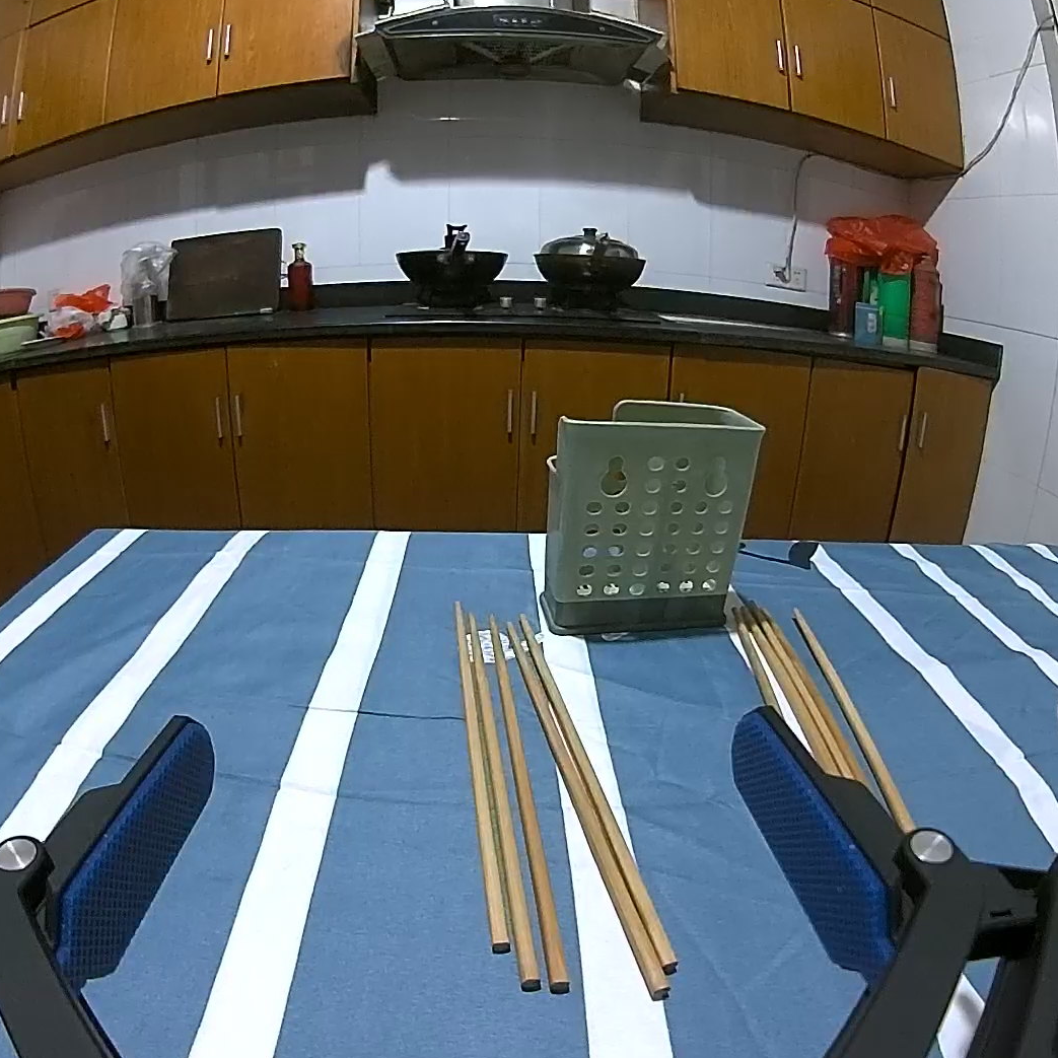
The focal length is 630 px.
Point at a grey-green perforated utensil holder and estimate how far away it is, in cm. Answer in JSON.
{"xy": [647, 486], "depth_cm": 37.9}
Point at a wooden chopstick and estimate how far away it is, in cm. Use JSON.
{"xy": [546, 678], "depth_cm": 36.1}
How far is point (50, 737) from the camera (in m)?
0.281
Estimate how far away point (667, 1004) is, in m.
0.170
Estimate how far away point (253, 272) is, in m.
1.904
